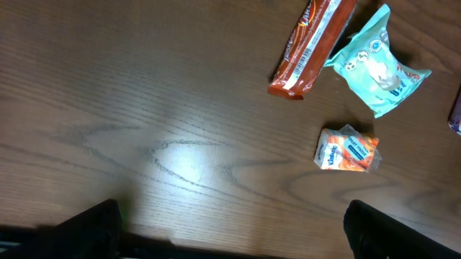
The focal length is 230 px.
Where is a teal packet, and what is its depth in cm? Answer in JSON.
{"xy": [383, 81], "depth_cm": 26.8}
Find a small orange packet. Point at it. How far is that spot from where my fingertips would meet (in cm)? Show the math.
Where the fingertips would meet: at (229, 212), depth: about 9.5 cm
Small orange packet: at (346, 152), depth: about 31.4 cm
Ahead = object depth - fingertip depth = 31.4 - 9.5 = 21.9 cm
Right of the fingertips: about 15.5 cm
Down from the fingertips: about -0.4 cm
Distance = sqrt(ahead^2 + right^2 + down^2) = sqrt(21.9^2 + 15.5^2 + (-0.4)^2) = 26.8 cm
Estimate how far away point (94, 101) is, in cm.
28.0
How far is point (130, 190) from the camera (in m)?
0.334
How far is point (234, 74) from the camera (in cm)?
28.7
